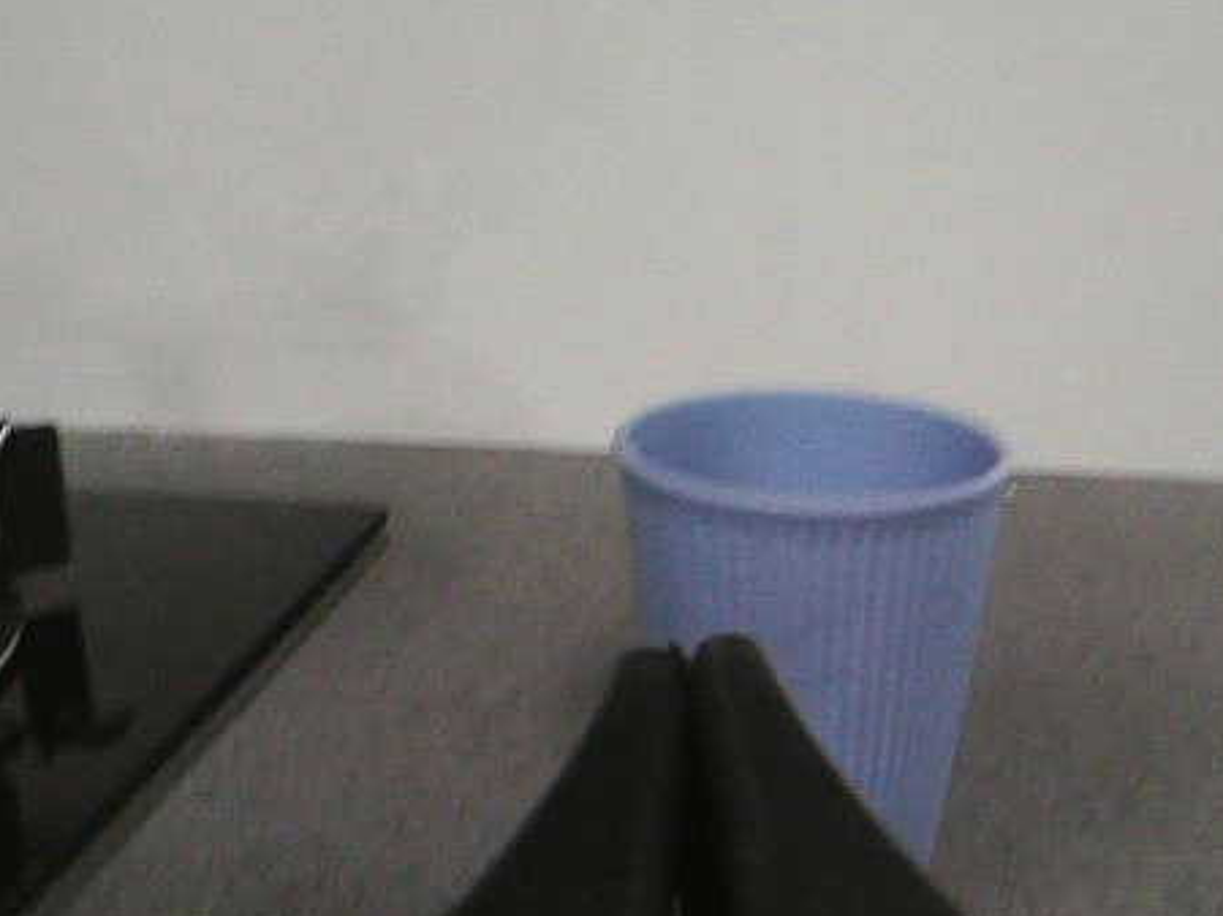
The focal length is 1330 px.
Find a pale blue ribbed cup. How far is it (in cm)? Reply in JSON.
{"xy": [819, 523], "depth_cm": 23.7}
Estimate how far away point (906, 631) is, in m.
0.247
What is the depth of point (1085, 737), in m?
0.367
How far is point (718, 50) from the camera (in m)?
0.560
